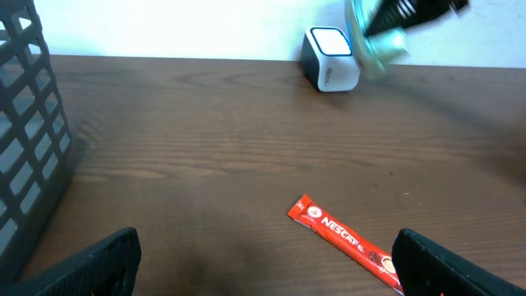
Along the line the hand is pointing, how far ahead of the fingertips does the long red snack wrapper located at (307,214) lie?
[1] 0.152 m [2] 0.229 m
1
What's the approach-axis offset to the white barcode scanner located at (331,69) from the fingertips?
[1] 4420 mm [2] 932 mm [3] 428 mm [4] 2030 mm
3
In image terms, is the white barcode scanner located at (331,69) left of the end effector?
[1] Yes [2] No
2
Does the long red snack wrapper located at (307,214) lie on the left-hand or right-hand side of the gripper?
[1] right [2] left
1
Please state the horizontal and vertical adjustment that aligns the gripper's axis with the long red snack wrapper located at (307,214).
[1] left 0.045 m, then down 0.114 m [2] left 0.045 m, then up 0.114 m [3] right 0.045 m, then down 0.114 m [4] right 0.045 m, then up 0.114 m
3
